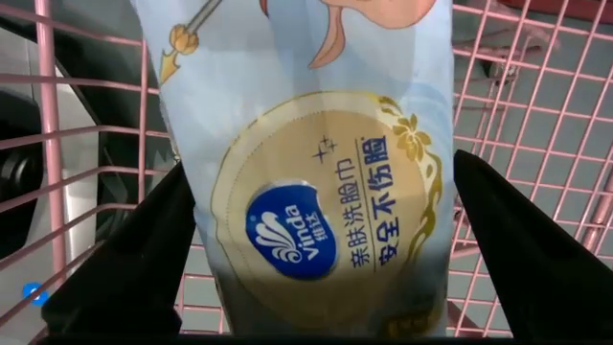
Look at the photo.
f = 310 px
**is the camera less than 1000 mm away from the surface at 104,182
(A) No
(B) Yes**
B

**The surface at 86,227 — depth?
(A) 3994 mm
(B) 2115 mm
(C) 593 mm
(D) 1120 mm**
C

**Depth estimate for the surface at 70,160, please.
(A) 1090 mm
(B) 4331 mm
(C) 2173 mm
(D) 547 mm**
D

**how far the surface at 17,181 from the surface at 104,182
(A) 76 mm
(B) 327 mm
(C) 158 mm
(D) 679 mm**
C

